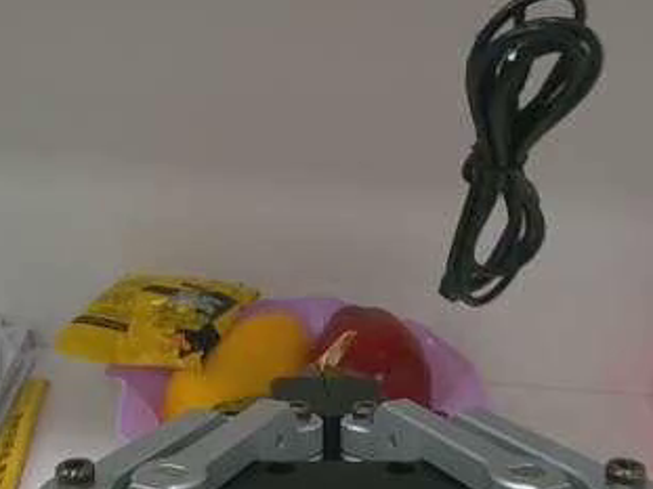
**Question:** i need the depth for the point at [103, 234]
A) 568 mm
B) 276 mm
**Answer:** A) 568 mm

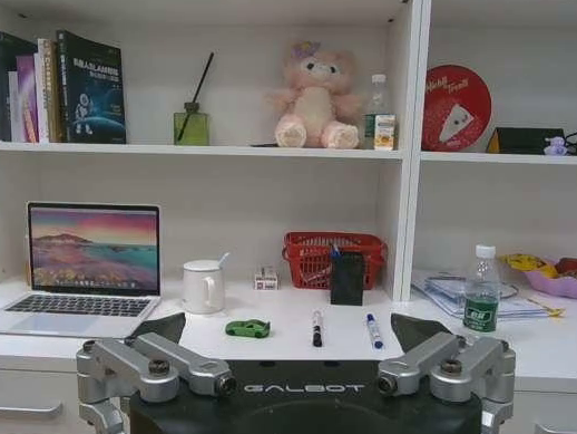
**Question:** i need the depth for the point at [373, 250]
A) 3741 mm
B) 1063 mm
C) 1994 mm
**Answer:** B) 1063 mm

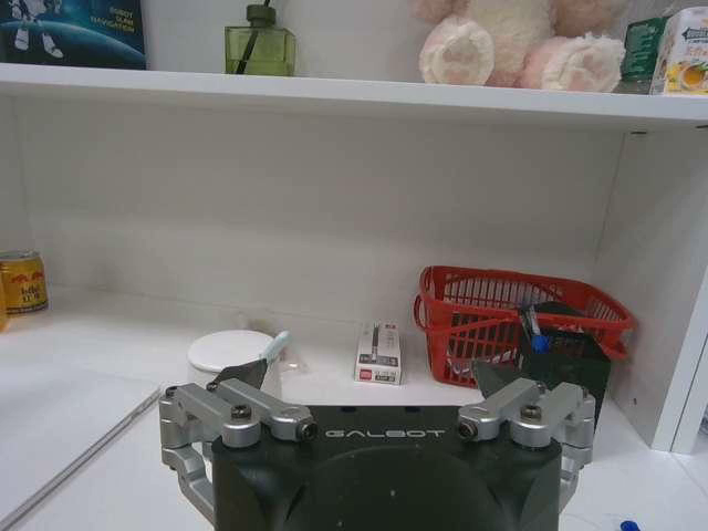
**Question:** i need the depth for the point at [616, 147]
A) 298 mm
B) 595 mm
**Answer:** B) 595 mm

